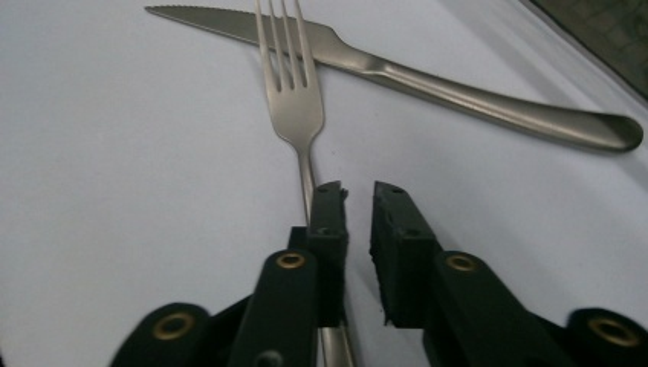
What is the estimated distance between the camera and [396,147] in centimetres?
13.9

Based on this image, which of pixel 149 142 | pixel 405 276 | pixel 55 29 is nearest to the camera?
pixel 405 276

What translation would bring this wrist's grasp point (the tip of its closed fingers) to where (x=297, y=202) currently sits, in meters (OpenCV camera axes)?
(-0.019, -0.001, 0.022)

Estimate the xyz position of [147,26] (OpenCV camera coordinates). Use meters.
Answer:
(-0.088, -0.079, 0.164)

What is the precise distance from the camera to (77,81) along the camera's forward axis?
15.7 centimetres

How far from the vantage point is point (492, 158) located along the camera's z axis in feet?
0.45

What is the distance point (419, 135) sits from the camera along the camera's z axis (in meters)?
0.14

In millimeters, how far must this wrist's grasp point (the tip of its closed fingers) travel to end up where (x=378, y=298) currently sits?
37

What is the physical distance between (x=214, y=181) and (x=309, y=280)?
8.8 cm

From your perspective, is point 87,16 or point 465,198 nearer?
point 465,198

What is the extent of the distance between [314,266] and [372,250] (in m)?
0.05

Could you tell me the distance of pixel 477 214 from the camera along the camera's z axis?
130mm

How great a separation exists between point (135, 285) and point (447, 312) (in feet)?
0.38

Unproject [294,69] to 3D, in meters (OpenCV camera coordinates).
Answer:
(-0.013, -0.053, 0.151)

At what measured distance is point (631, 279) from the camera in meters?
0.12

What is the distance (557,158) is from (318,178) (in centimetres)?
9.8

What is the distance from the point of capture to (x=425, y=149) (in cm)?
13.9

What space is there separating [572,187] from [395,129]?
7.4 centimetres

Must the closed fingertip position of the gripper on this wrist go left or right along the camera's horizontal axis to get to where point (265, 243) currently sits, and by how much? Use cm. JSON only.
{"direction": "left", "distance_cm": 3.2}

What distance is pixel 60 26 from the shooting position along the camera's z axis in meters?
0.17

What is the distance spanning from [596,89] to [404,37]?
0.09 meters

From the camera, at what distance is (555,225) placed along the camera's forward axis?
12.7 centimetres

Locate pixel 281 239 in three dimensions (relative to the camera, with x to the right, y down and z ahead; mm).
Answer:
(-16, 21, 130)

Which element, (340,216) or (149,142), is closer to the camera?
(340,216)

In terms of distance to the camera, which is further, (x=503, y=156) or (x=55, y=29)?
(x=55, y=29)

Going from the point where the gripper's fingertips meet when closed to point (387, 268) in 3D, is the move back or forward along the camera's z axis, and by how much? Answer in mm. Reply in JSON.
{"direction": "back", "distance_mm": 30}

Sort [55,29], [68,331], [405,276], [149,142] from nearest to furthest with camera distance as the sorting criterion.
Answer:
[405,276]
[68,331]
[149,142]
[55,29]
